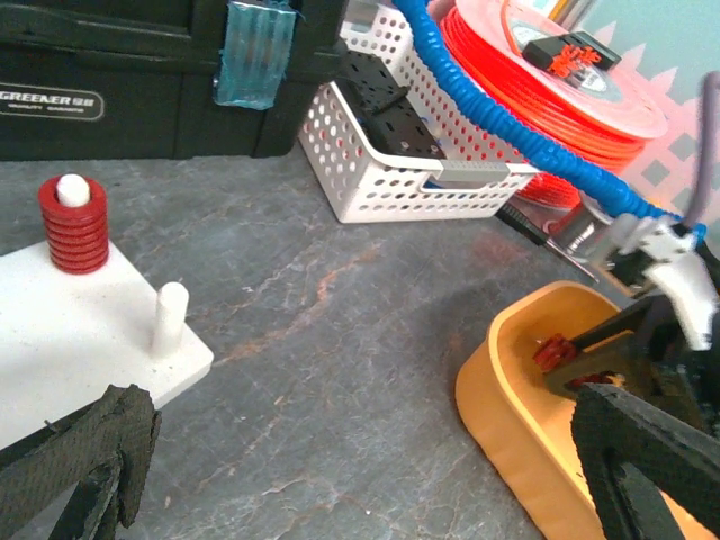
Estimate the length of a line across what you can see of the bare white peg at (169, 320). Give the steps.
Physical size ≈ 1.3 cm
Edge pixels: (155, 318), (183, 322)
Apparent size = √((183 − 155)² + (322 − 318)²) = 28 px
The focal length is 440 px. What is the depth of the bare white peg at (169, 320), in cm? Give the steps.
Depth = focal length × physical size ÷ apparent size = 440 × 1.3 ÷ 28 = 20.4 cm
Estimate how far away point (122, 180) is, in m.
0.329
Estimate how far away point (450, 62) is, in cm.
41.5
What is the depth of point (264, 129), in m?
0.373
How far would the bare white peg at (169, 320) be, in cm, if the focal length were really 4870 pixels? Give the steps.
Depth = focal length × physical size ÷ apparent size = 4870 × 1.3 ÷ 28 = 226.1 cm
